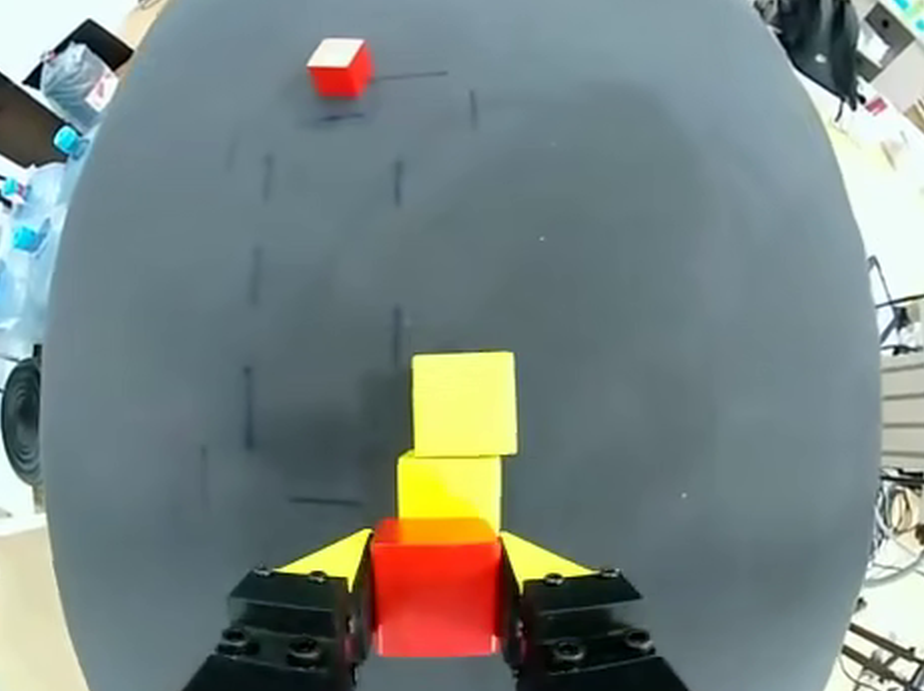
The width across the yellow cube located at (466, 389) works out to 30 mm.
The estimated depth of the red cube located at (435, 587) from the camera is 96 mm.
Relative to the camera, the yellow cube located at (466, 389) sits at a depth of 122 mm.
